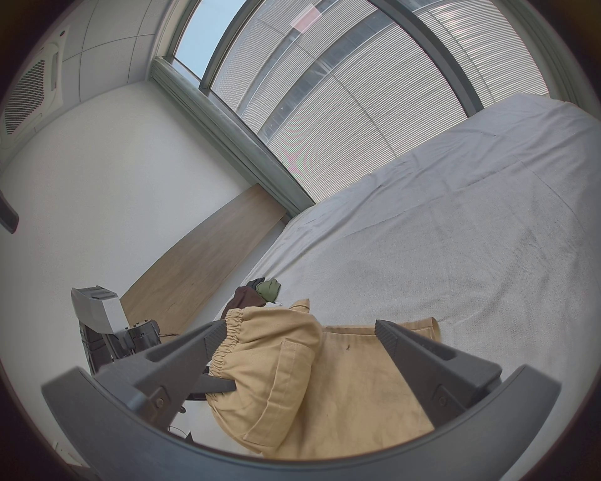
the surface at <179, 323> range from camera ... 28 in
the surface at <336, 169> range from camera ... 45 in
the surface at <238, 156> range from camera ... 50 in
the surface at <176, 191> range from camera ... 39 in
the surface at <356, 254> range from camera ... 16 in
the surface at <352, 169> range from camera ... 43 in
